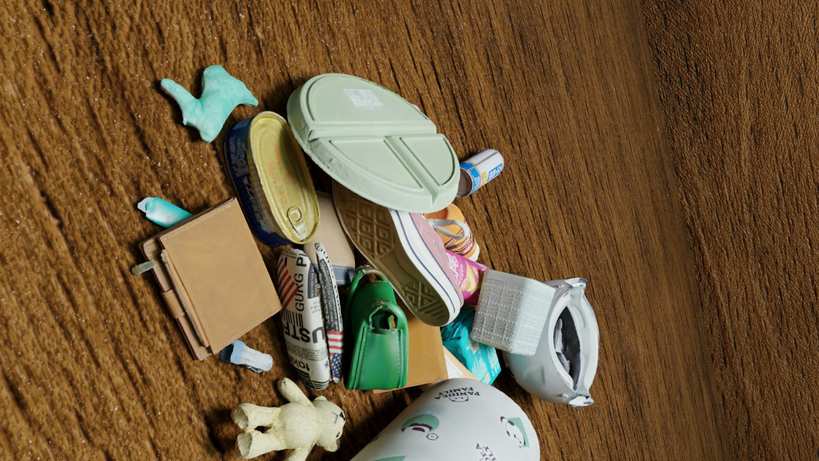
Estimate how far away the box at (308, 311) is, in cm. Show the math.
Opposite edges: (291, 247), (315, 389)
True size: about 16.0 cm
Apparent size = sqrt((315 - 291)^2 + (389 - 247)^2) = 144 px
Focal length: about 590 px
Distance = focal length * true size / apparent size = 590 * 16.0 / 144 = 65.6 cm
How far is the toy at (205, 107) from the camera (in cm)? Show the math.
Opposite edges: (162, 78), (212, 141)
True size: about 8.3 cm
Apparent size = sqrt((212 - 162)^2 + (141 - 78)^2) = 80 px
Distance = focal length * true size / apparent size = 590 * 8.3 / 80 = 61.2 cm
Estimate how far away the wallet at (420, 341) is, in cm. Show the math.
Opposite edges: (398, 296), (405, 387)
True size: about 12.0 cm
Apparent size = sqrt((405 - 398)^2 + (387 - 296)^2) = 91 px
Distance = focal length * true size / apparent size = 590 * 12.0 / 91 = 77.8 cm
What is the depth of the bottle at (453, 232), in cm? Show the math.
Opposite edges: (441, 209), (475, 261)
True size: about 9.9 cm
Apparent size = sqrt((475 - 441)^2 + (261 - 209)^2) = 62 px
Distance = focal length * true size / apparent size = 590 * 9.9 / 62 = 94.2 cm
